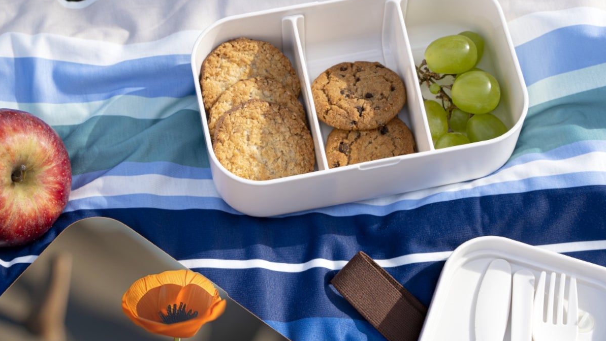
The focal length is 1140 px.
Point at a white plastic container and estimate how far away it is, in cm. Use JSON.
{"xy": [396, 50], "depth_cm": 66.4}
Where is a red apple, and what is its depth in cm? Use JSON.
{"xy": [2, 177], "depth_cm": 62.8}
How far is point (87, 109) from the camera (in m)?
0.689
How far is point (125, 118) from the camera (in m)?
0.683
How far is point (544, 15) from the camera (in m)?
0.674
